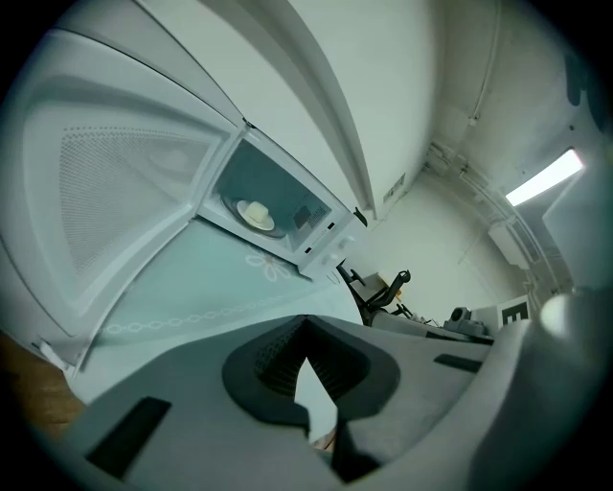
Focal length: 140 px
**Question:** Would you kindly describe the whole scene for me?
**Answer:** A white microwave with its door swung open sits on a pale cloth with a flower design, and there is a pale object on a round plate inside it. The gripper is in the foreground at the bottom of the view. The room behind has pale walls, a bright ceiling light and some dark equipment.

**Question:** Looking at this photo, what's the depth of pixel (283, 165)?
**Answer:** Roughly 29.2 centimeters from the viewpoint.

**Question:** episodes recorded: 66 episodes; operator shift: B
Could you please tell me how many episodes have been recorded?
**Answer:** 66 episodes.

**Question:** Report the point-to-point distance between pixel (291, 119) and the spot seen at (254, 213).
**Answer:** 58.6 centimeters

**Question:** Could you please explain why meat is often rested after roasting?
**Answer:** Resting lets the juices settle and redistribute, so less of them run out when the meat is carved.

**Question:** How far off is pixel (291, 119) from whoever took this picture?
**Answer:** About 59.3 centimeters from the camera.

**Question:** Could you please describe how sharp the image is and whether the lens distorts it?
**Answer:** The image is a little soft, with strong fisheye distortion and dark corners.

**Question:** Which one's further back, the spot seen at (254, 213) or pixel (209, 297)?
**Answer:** The spot seen at (254, 213).

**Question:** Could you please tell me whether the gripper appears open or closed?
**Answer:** The gripper's fingers appear to be closed or nearly closed, as they come together at the tip.

